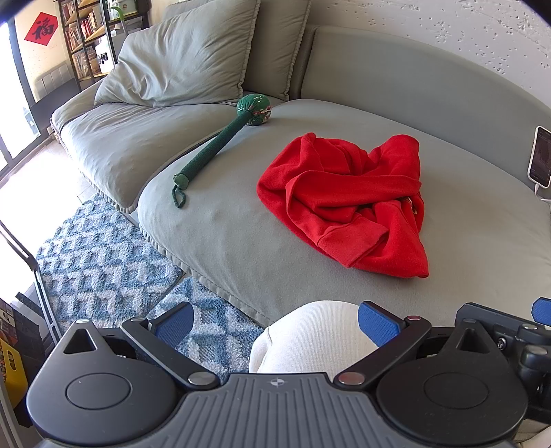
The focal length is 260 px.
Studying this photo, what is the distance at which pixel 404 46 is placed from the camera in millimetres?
506

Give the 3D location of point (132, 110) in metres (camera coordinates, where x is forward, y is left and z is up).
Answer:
(0.751, 0.549, 0.492)

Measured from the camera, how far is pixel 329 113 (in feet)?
1.958

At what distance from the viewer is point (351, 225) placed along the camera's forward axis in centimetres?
27.7

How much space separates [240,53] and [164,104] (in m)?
0.322

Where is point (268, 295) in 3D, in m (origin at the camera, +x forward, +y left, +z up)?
(0.292, 0.012, -0.063)

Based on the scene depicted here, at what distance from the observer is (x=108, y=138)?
1.900 ft

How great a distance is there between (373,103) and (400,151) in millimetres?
402

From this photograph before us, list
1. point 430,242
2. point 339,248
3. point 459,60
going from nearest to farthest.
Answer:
point 339,248 < point 430,242 < point 459,60

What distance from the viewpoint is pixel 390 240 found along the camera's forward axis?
25.5cm

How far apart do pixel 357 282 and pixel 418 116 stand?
58.5cm

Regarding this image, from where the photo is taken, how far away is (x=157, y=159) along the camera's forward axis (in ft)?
1.676

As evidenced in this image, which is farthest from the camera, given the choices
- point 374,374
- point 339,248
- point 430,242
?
point 430,242

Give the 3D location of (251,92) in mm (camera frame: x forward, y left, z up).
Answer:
(737, 90, 490)

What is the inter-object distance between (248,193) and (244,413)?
32.5cm

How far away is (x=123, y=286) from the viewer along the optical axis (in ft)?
2.264

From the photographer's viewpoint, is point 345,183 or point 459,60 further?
point 459,60

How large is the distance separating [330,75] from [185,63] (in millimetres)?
477

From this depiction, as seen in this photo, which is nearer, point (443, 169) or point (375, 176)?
point (375, 176)

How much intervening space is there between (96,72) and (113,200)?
1847 mm

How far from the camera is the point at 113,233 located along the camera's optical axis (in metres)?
0.833

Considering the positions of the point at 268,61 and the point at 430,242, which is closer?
the point at 430,242

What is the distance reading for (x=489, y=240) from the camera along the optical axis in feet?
1.019
